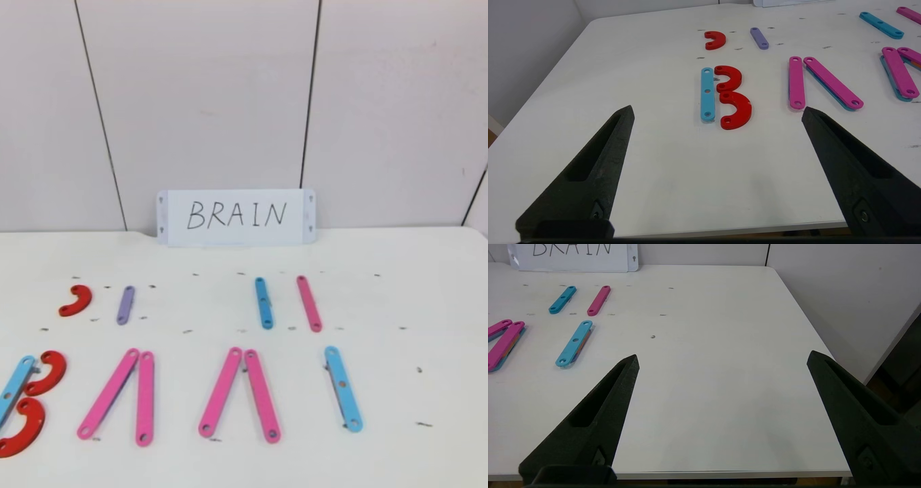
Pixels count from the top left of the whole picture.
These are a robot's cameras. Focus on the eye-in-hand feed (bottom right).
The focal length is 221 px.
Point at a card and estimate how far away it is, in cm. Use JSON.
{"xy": [572, 255], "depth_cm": 59.1}
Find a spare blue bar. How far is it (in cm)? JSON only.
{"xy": [562, 299], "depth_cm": 46.5}
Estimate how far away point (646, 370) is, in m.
0.324
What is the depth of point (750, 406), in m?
0.281
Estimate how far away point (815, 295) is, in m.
0.550
